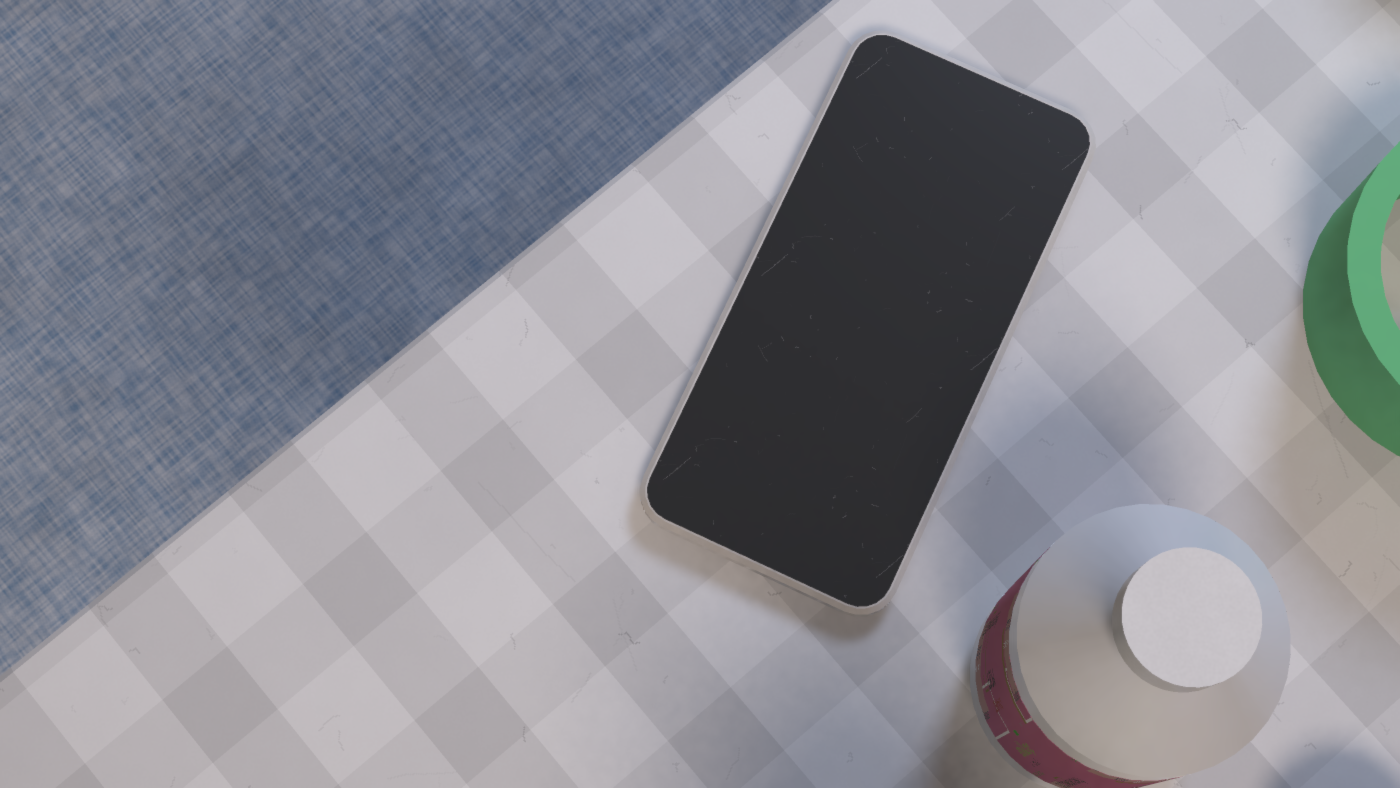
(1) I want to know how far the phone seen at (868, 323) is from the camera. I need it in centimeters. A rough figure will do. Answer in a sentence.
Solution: It's roughly 66 centimetres from the lens.
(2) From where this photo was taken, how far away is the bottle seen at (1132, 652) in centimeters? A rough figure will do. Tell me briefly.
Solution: 50 centimetres from the camera.
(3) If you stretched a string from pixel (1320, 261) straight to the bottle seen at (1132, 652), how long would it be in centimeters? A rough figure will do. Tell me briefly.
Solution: Close to 19 centimetres.
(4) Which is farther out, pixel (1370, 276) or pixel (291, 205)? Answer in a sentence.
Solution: Pixel (291, 205) is the more distant one.
